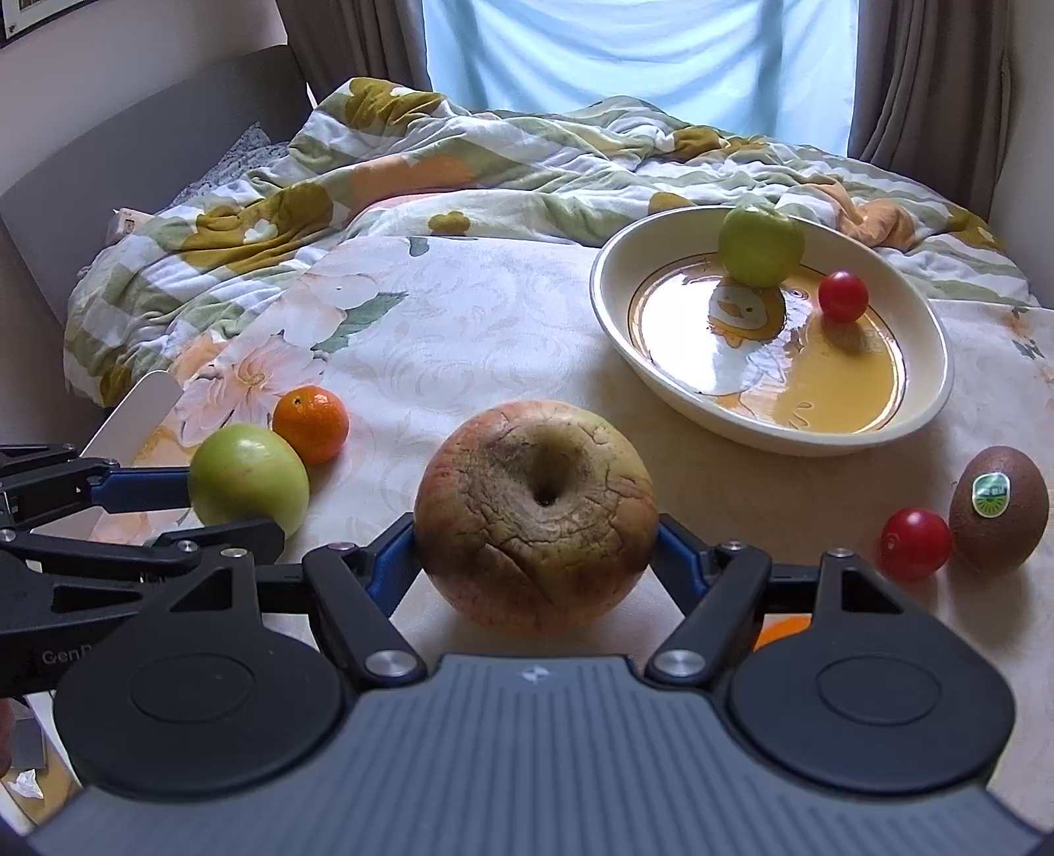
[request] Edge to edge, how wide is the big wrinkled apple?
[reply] 2.3 in.
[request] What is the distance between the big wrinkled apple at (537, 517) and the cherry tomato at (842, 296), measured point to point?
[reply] 8.8 in.
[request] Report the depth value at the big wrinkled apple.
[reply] 4.2 in.
